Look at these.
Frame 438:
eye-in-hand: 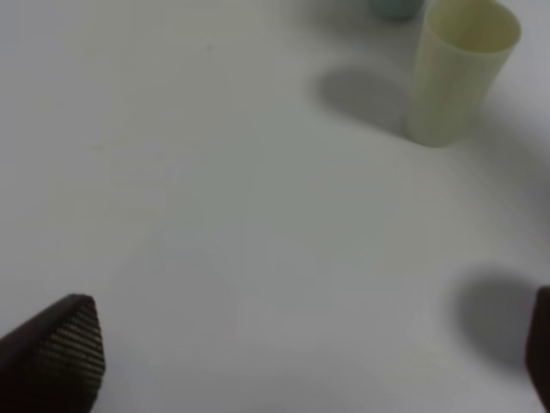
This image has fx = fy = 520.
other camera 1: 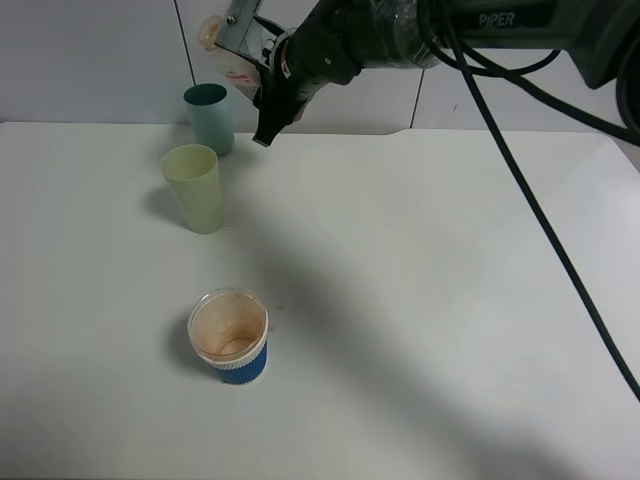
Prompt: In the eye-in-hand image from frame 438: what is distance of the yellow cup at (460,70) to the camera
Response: 33.1 cm

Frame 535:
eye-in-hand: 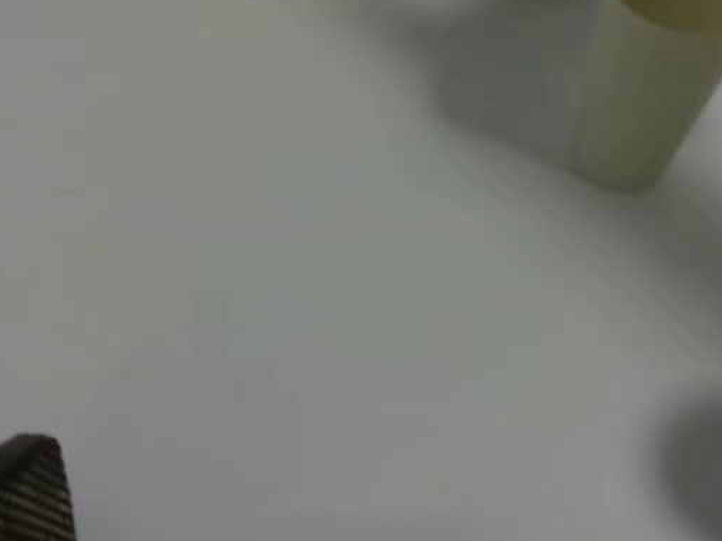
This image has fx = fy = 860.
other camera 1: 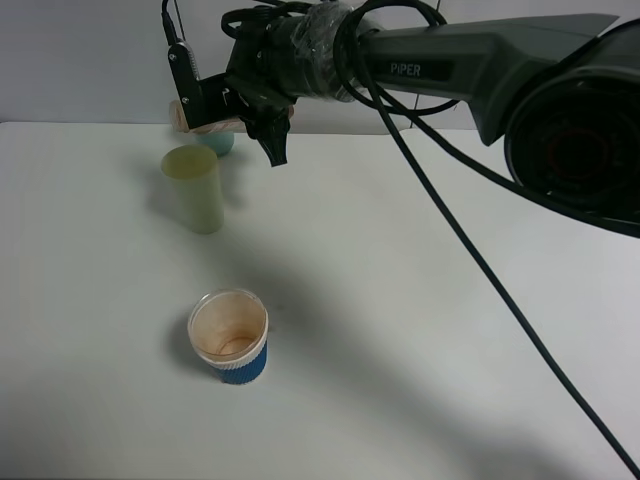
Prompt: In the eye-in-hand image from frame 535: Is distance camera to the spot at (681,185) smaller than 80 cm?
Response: Yes

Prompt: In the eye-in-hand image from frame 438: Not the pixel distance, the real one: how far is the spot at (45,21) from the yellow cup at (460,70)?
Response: 37.8 cm

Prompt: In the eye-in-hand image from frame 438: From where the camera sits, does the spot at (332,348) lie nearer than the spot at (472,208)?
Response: Yes

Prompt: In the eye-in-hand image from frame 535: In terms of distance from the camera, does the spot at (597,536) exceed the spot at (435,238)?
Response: No

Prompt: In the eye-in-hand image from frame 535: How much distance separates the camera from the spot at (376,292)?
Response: 35.8 cm

